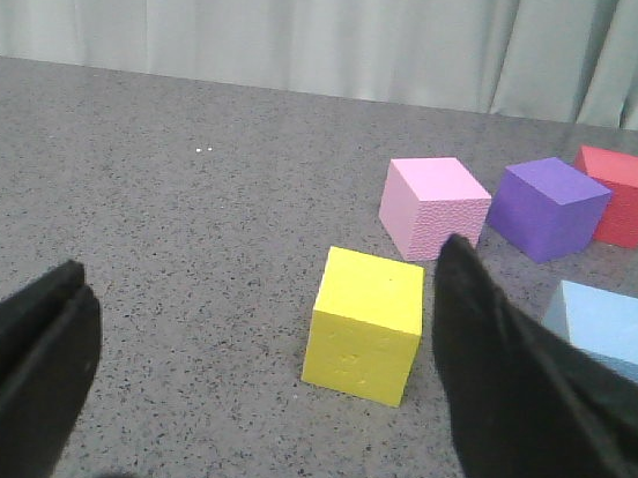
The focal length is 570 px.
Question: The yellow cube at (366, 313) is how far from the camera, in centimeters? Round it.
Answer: 32

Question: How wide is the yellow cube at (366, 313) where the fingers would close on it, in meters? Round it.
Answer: 0.06

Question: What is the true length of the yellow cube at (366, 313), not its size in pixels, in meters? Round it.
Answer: 0.08

